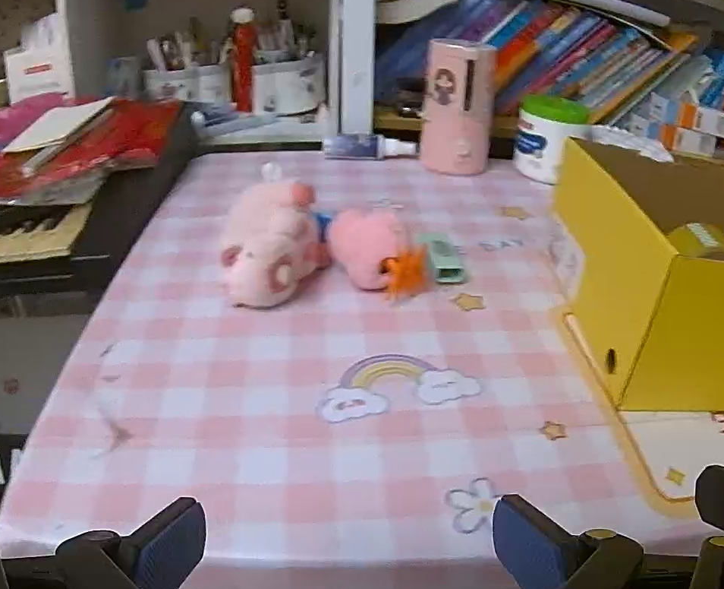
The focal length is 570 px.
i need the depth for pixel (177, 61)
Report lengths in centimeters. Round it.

84 cm

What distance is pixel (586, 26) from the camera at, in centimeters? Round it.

74 cm

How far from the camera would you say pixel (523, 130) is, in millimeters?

674 mm

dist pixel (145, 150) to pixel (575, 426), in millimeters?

511 mm

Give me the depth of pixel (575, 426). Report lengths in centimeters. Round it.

33 cm

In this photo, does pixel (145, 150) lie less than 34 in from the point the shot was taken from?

Yes

